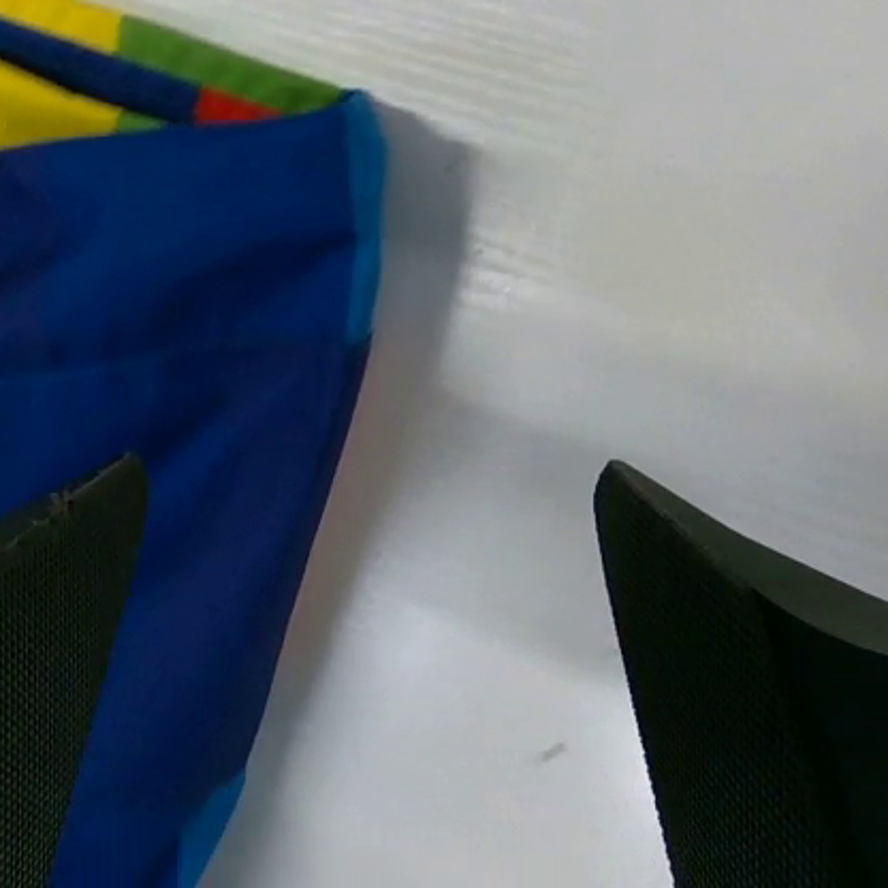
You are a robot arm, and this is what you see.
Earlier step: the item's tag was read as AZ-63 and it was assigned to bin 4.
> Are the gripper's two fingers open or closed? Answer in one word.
Open
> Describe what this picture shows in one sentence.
Two dark, textured gripper fingers are held apart above a white surface, with a blue fabric item on the left and yellow, green, red and dark blue bands at its top.
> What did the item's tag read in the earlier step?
It read AZ-63.
> What's the remaining forward stroke to the point at (86, 291)? Answer in millimeters. No need to be exact. Number only.
69
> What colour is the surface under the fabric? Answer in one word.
White
